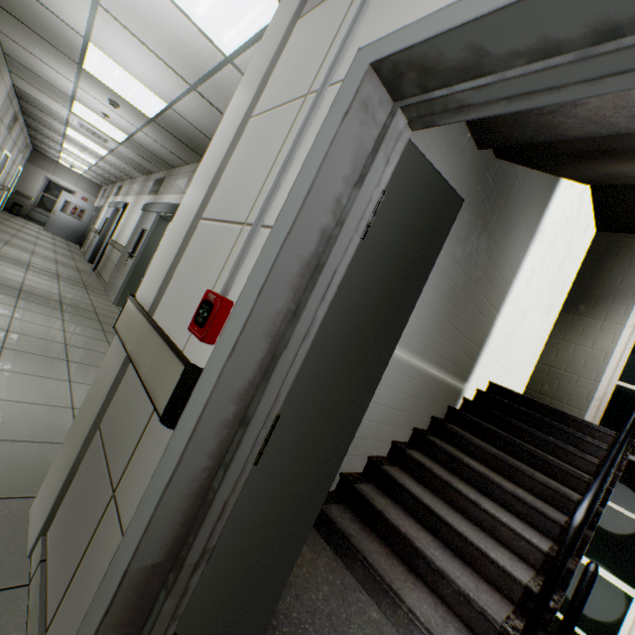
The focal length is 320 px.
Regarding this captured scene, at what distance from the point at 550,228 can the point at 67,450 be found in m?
5.45

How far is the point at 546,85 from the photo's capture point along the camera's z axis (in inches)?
26.7

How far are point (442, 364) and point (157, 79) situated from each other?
188 inches

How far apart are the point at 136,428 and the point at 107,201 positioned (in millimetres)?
15993

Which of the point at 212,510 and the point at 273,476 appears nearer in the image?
the point at 212,510

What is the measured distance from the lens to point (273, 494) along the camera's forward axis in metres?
1.07

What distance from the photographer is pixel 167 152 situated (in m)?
6.43

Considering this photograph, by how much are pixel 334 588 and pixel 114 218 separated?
12828 millimetres

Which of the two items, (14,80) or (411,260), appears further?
(14,80)

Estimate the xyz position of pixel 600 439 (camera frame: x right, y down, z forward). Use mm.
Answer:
(3124, 1341, 3502)

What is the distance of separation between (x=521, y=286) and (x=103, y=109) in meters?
7.52

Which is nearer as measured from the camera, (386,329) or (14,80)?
(386,329)

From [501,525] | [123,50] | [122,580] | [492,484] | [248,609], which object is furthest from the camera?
[123,50]

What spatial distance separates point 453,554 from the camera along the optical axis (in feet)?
7.45

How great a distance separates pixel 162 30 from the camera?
2.98 m

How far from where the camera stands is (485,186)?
9.70 feet

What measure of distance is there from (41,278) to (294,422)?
23.6 feet

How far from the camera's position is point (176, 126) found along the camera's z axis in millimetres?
4980

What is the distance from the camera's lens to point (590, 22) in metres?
0.56

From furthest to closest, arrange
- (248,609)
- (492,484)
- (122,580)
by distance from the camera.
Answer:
1. (492,484)
2. (248,609)
3. (122,580)

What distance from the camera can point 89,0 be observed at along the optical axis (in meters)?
3.04

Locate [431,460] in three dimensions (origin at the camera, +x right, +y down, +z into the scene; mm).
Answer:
(1097, 1385, 3066)

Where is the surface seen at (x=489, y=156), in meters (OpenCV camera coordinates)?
(1.55, -1.45, 2.86)
